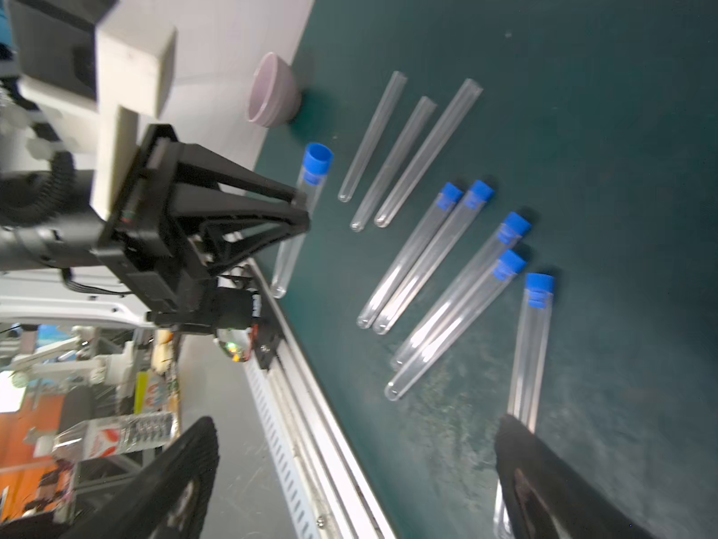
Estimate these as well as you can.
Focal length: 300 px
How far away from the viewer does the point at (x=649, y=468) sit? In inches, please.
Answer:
6.3
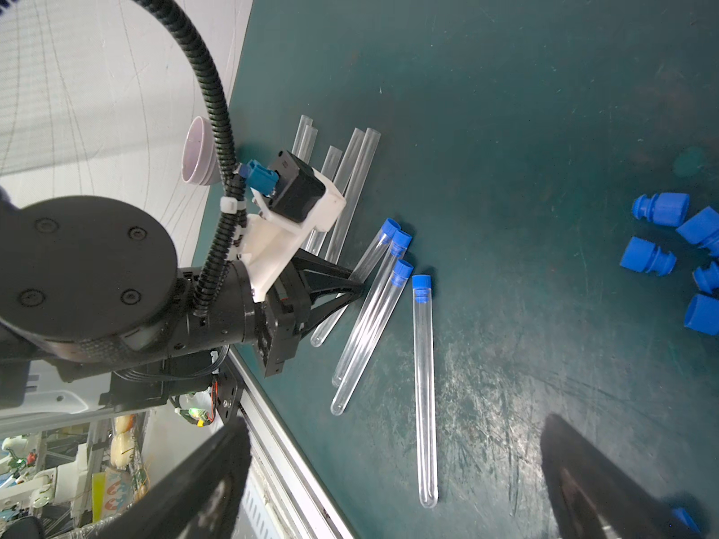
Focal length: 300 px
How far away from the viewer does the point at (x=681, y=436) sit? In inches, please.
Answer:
5.3
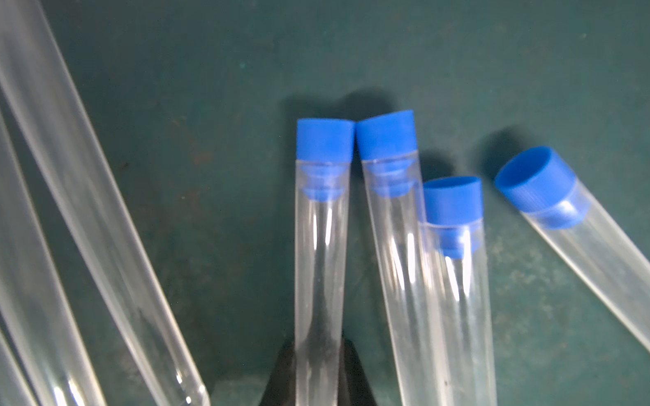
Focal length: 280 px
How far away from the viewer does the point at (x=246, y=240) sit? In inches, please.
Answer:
3.4
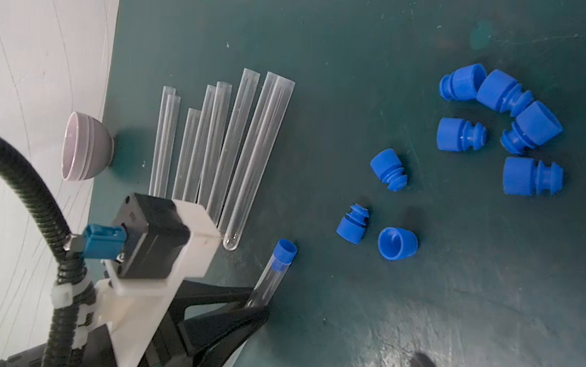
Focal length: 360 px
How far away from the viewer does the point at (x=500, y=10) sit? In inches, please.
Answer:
7.2
